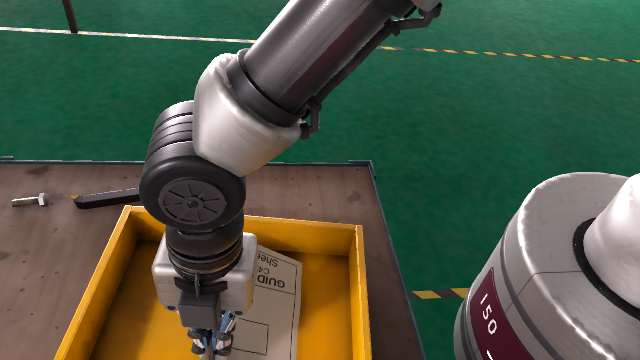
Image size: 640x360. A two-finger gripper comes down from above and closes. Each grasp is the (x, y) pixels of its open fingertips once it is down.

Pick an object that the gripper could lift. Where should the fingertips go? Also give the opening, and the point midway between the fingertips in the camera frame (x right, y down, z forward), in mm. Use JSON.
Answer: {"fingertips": [[28, 218], [41, 190]], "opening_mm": 60, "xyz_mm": [-441, 37, 690]}

